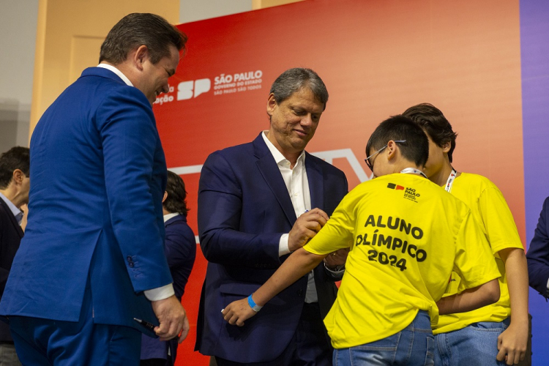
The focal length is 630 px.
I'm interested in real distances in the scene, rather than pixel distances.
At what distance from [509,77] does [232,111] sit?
1761mm

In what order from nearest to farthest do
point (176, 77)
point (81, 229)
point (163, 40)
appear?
point (81, 229)
point (163, 40)
point (176, 77)

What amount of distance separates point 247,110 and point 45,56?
1.98m

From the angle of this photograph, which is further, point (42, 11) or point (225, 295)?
point (42, 11)

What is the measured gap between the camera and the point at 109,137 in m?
1.71

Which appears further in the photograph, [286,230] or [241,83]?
[241,83]

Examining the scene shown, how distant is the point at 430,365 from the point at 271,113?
119 centimetres

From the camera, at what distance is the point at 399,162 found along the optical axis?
211 cm

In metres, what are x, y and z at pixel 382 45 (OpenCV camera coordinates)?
(0.64, -0.82, 3.76)

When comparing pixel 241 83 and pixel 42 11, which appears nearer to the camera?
pixel 241 83

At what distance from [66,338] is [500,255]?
1464mm

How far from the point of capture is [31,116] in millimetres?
5137

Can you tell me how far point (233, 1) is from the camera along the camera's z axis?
16.1ft

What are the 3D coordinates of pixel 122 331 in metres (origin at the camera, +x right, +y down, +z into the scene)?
(-0.40, 0.39, 1.67)

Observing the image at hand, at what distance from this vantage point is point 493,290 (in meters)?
1.95

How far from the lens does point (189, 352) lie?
4.11m

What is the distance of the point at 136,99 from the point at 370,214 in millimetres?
761

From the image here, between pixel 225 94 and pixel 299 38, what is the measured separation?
2.10 ft

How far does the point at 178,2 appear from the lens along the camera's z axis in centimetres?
509

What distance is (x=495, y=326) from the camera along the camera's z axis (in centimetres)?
216

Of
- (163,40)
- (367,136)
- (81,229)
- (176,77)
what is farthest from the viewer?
(176,77)

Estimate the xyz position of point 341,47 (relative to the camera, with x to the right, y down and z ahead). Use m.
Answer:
(0.41, -0.84, 3.91)

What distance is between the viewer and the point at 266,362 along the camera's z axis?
7.01ft
